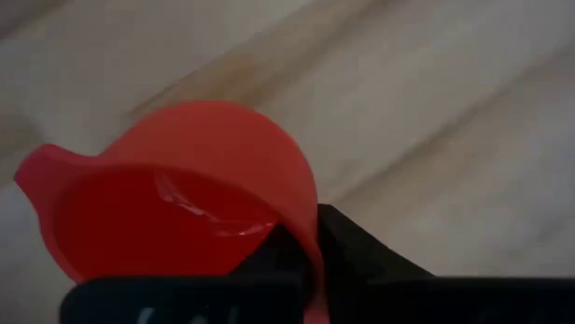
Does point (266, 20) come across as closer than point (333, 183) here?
Yes

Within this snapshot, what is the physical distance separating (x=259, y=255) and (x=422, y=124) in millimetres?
135

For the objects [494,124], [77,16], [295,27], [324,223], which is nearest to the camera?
[324,223]

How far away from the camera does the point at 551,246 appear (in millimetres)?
238

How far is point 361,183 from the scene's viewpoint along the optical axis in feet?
0.547

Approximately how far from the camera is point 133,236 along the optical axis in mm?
108

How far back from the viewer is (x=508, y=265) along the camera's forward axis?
0.753 feet

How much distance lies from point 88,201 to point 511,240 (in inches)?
10.45

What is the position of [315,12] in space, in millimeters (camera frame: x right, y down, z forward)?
(12, -65, 133)

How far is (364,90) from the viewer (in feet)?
0.493

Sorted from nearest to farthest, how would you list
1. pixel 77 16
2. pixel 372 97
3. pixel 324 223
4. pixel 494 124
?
pixel 324 223 → pixel 77 16 → pixel 372 97 → pixel 494 124

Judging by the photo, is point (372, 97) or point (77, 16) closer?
point (77, 16)

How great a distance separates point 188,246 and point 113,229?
0.028 metres

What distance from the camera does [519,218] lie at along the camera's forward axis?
0.216 m

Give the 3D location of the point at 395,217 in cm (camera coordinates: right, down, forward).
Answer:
(6.5, 3.3, 18.1)

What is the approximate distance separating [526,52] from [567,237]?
16.6 centimetres

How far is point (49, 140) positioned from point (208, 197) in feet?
0.215

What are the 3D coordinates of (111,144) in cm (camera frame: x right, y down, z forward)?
(-7.1, -0.7, 12.2)

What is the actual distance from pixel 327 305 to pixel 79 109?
0.116m

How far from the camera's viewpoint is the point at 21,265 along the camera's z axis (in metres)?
0.129

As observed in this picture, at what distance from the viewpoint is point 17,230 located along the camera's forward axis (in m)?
0.124

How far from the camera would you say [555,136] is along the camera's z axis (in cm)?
20.0

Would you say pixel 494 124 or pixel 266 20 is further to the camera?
pixel 494 124
